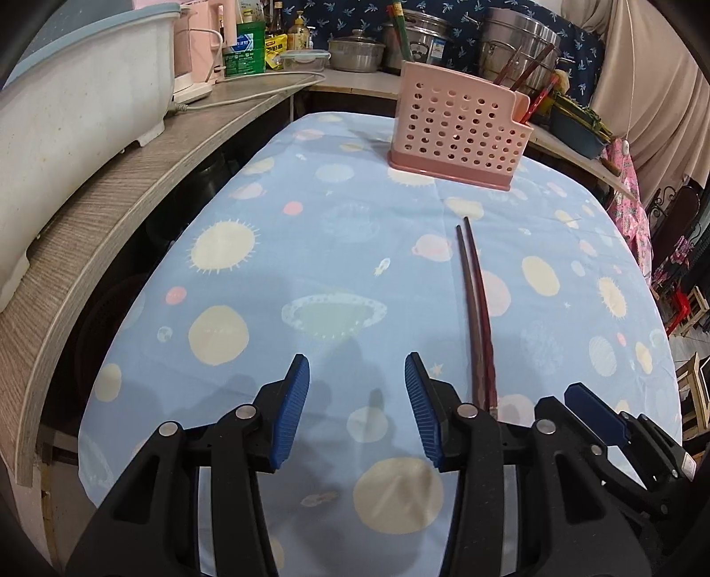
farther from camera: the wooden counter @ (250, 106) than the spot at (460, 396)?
Yes.
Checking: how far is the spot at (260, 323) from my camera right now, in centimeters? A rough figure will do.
18 cm.
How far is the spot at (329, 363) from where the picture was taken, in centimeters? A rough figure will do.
17 cm.
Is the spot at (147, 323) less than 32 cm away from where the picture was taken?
Yes.
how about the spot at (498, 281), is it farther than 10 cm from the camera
Yes.
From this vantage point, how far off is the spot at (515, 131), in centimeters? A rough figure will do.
26 cm.
